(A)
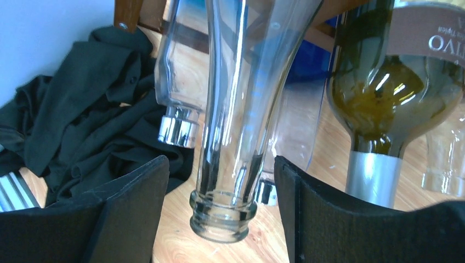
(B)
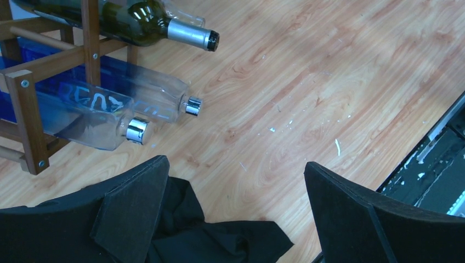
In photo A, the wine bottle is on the right.
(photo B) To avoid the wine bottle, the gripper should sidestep right.
